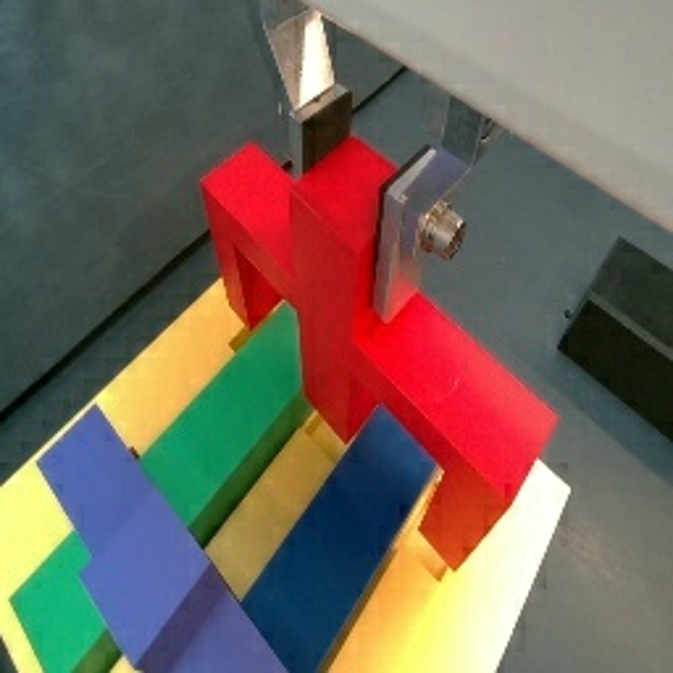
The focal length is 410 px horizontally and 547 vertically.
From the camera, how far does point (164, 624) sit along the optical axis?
0.421ft

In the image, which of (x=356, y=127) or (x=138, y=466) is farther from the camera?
(x=356, y=127)

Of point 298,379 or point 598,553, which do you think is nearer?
point 298,379

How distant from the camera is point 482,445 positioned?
12.8 cm

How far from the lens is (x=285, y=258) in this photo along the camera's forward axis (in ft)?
0.532

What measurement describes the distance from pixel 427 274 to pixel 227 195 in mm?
226

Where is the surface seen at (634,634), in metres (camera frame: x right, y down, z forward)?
(0.183, 0.133, 0.245)

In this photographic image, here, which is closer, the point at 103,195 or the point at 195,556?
the point at 195,556

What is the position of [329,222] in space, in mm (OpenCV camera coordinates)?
(0, -26, 124)

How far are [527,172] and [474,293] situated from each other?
0.150 metres

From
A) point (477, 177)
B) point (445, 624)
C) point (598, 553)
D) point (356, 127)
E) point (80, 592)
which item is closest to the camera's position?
point (80, 592)

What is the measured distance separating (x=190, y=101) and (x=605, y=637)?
1.364 feet

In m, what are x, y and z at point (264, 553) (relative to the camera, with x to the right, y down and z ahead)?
(-0.032, 0.081, 0.206)

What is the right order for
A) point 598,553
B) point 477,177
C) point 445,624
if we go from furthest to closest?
point 477,177 > point 598,553 > point 445,624

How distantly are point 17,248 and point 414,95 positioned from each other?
409 mm

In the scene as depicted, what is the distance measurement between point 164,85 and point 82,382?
19.0 cm

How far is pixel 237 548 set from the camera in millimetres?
206

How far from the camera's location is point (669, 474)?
289 millimetres

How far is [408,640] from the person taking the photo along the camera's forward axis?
0.192 metres

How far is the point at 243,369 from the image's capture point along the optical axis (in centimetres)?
21.9

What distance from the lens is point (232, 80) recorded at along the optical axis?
36.9 cm

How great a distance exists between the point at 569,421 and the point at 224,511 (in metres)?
0.252

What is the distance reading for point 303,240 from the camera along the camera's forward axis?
13.8 cm
